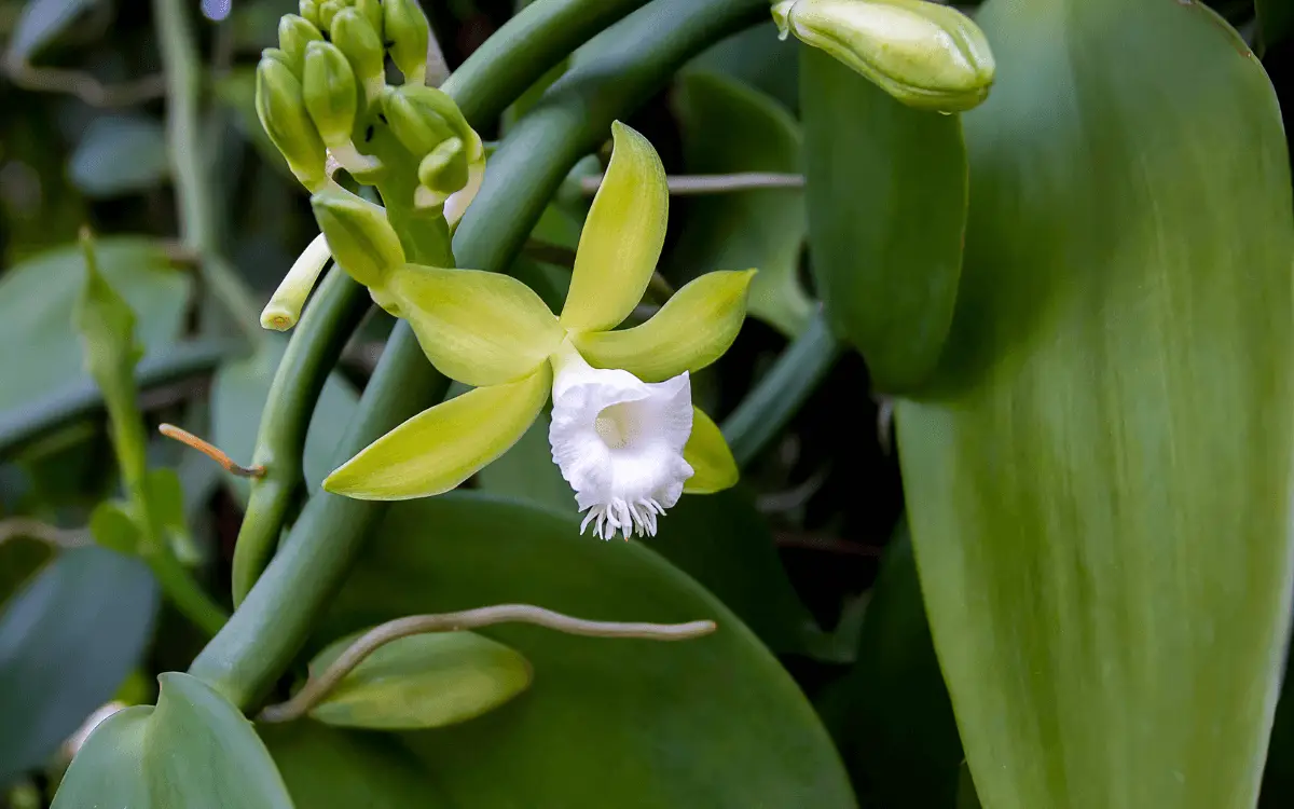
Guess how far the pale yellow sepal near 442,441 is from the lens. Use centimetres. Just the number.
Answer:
23.0
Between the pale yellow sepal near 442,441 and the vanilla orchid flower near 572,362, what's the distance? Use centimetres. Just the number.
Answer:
2.7
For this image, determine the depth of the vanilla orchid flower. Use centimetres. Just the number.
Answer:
23.5
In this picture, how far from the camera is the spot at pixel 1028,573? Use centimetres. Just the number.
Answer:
24.1
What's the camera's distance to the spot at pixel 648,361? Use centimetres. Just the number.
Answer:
24.0
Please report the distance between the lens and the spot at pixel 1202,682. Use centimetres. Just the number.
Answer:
22.4
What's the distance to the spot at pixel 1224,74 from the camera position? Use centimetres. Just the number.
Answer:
25.0
